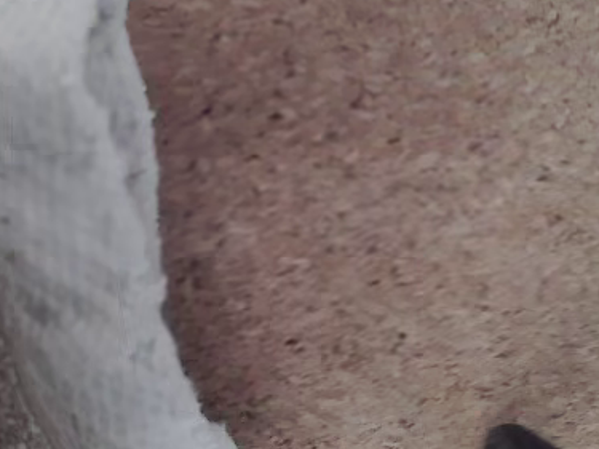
Along the viewing direction, how far away is pixel column 416, row 266? A rough figure will do. Write numbers in words.
=> Ten centimetres.
distance camera pixel column 535, row 163
A rough figure will do. Write numbers in words.
=> Ten centimetres.
If I'm looking through this camera, how far away is the towel at column 45, row 184? A rough figure will do. Write numbers in words.
=> Seven centimetres.
